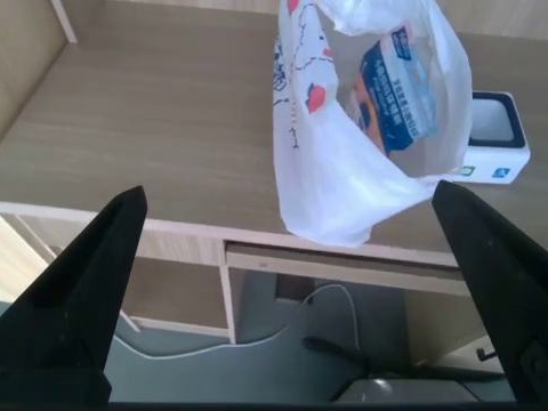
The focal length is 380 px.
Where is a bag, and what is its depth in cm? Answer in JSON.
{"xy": [348, 186], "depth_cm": 33.9}
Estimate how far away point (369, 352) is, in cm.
105.6
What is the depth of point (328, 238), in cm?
38.8
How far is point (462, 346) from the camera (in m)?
0.778
